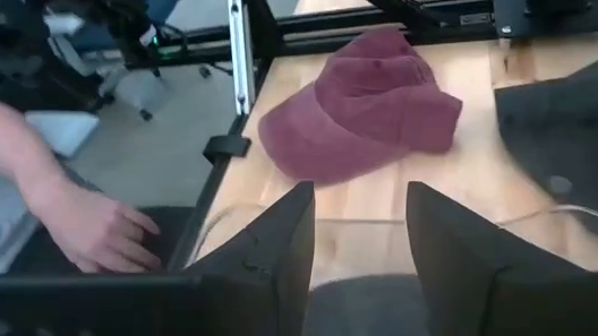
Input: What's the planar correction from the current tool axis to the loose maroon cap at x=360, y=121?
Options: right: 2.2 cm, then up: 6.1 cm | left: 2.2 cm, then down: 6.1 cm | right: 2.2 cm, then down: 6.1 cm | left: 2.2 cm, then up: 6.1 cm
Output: right: 2.2 cm, then down: 6.1 cm
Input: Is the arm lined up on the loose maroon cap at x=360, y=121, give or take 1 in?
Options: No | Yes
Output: No
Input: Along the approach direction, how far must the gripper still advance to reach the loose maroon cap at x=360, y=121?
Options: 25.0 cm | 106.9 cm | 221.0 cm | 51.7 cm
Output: 25.0 cm
